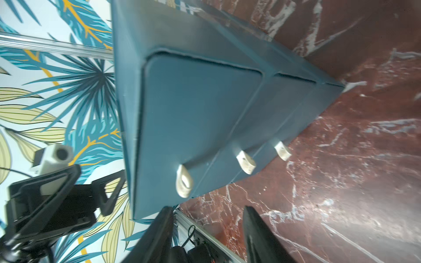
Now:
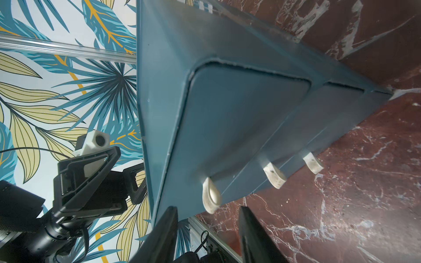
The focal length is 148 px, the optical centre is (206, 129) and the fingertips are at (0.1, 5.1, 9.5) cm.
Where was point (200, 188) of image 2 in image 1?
[174, 176]
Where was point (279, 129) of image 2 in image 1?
[242, 117]
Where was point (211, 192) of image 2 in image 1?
[183, 177]
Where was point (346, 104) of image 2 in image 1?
[301, 94]
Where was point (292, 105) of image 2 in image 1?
[248, 94]
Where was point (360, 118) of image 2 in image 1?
[320, 108]
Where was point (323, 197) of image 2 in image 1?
[294, 182]
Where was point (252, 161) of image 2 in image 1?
[223, 150]
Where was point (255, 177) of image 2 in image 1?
[231, 167]
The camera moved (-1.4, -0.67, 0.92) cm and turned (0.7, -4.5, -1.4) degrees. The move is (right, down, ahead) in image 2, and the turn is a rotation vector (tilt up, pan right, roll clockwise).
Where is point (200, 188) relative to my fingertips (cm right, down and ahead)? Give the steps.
Match in image 1: (174, 176)
Lens distortion: small
With the camera's turn undone = (174, 176) rotated by (-0.7, 4.5, 1.4) degrees = (185, 177)
Parallax in x = 185 - 200 = -15 px
Pixels from centre = 185 - 206 = -21 px
Depth = (focal length × move right - pixels from centre × move ahead) / parallax = (148 × (-1.4) - (-21) × 0.92) / (-15) = (-207.2 - (-19.32)) / (-15) = -187.88 / (-15) = 12.5 cm
Right of the camera ≈ -0.6 cm
Down from the camera ≈ 4.7 cm
From the fingertips = (right, down, depth) - fingertips = (-0.6, 4.7, 12.5) - (0.1, 5.1, 9.5) = (-0.7, -0.4, 3.0) cm
Between the fingers? no
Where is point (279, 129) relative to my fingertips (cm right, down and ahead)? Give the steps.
Match in image 1: (242, 117)
Lens distortion: small
With the camera's turn undone = (242, 117) rotated by (-0.7, 4.5, 1.4) degrees = (255, 120)
Parallax in x = 255 - 279 = -24 px
Pixels from centre = 255 - 206 = 49 px
Depth = (focal length × move right - pixels from centre × move ahead) / parallax = (148 × (-1.4) - 49 × 0.92) / (-24) = (-207.2 - 45.08) / (-24) = -252.28 / (-24) = 10.5 cm
Right of the camera = (x - centre x) × depth / focal length = (279 - 206) × 10.5 / 148 = 5.2 cm
Down from the camera = (y - centre y) × depth / focal length = (129 - 129) × 10.5 / 148 = 0.0 cm
From the fingertips = (right, down, depth) - fingertips = (5.2, 0.0, 10.5) - (0.1, 5.1, 9.5) = (5.1, -5.1, 1.0) cm
Between the fingers? no
